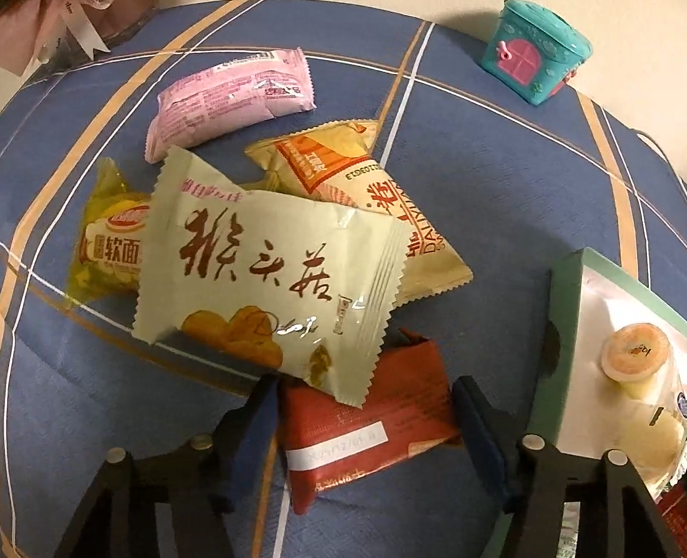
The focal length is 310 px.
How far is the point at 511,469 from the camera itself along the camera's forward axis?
0.196 feet

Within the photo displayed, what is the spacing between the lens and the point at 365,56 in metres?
0.209

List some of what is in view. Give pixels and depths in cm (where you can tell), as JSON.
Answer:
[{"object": "white label", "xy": [366, 433], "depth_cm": 10.1}, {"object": "jelly cup", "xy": [635, 352]}, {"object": "cream packet", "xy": [263, 276], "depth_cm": 8.8}, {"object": "pink packet", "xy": [228, 99], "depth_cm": 14.7}]

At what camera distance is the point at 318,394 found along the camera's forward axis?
10.3cm

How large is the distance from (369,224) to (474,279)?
7.6 centimetres

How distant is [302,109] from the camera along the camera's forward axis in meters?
0.165

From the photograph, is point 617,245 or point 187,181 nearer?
point 187,181

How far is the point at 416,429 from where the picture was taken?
103 mm

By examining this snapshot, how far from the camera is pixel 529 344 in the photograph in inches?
5.52

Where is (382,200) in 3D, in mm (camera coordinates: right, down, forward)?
(14, -29, 113)

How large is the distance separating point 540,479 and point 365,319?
0.232ft

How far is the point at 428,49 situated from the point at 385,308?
0.266 meters

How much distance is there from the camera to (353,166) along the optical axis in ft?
0.385

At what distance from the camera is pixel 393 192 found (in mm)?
116

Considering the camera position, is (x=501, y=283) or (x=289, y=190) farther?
(x=501, y=283)

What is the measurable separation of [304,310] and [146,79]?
26.9cm

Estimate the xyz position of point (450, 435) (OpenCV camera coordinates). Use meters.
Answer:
(0.040, 0.059, 0.103)

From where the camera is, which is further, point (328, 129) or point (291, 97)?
point (291, 97)
